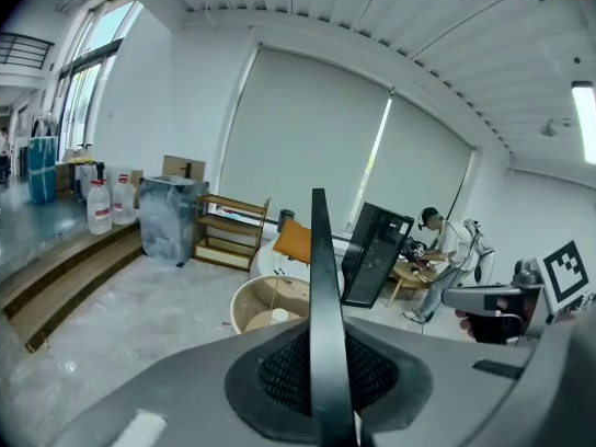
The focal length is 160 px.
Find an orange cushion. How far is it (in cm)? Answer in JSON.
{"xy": [293, 242], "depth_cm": 170.2}
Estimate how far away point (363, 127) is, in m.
1.75
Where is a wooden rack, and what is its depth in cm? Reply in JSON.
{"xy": [235, 254], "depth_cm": 159.0}
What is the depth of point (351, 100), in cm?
160.9
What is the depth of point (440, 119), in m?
1.74
